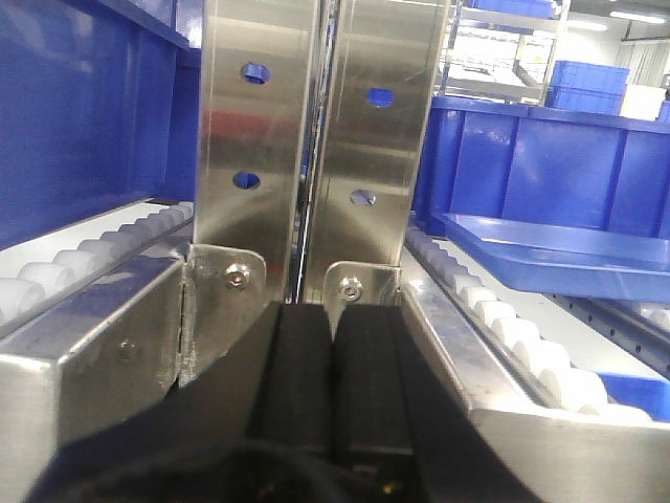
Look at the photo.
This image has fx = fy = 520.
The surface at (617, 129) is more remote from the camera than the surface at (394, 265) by 37.1 cm.
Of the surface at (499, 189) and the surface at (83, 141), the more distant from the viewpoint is the surface at (499, 189).
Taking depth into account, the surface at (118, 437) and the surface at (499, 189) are 64.5 cm apart.
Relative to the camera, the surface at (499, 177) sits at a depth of 65.1 cm.
